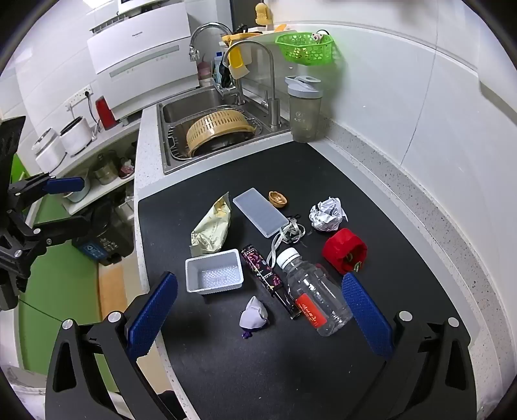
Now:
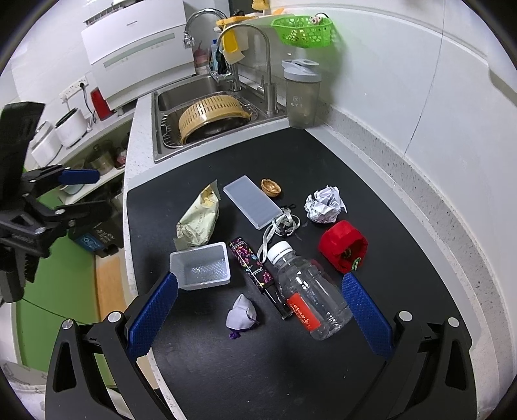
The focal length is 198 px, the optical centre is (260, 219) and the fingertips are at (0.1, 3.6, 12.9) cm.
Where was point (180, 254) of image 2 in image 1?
[195, 260]
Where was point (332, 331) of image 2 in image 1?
[337, 327]
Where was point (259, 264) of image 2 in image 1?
[269, 269]
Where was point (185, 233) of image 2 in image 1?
[200, 241]
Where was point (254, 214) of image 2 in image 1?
[262, 224]
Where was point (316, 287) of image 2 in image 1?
[321, 288]
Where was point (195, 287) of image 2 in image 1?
[209, 290]
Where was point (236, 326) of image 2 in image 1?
[249, 326]
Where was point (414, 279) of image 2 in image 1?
[411, 281]
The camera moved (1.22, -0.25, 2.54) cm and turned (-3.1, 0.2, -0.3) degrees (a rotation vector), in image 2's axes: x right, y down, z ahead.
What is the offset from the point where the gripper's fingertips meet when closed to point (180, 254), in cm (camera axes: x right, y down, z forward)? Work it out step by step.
Same point in image 1: (195, 260)
Lens distortion: too large to triangulate
Depth ≈ 24.9 cm
Right of the camera ≈ -10.7 cm
Down from the camera ≈ 4.7 cm
From the fingertips = (right, down, depth) - fingertips = (-10.7, 4.7, 24.9) - (0.1, 3.6, 12.9) = (-10.8, 1.1, 12.0) cm
Between the fingers? no
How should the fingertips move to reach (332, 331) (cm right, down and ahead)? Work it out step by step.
Same point in image 1: (337, 327)
Lens distortion: noticeable, but triangulation still works here
Corrected for the turn = (337, 327) rotated by (3.1, -0.2, 0.3) degrees = (334, 314)
Shift in y = 314 - 331 = -17 px
Pixels from centre = 314 - 219 = 95 px
Depth = (focal length · move down - pixels from centre · move ahead) / shift = (198 · (-0.25) - 95 · 2.54) / (-17) = (-49.5 - 241.3) / (-17) = -290.8 / (-17) = 17.1 cm
Right of the camera ≈ 7.6 cm
Down from the camera ≈ 11.6 cm
From the fingertips = (right, down, depth) - fingertips = (7.6, 11.6, 17.1) - (0.1, 3.6, 12.9) = (7.5, 8.0, 4.2) cm
Between the fingers? no
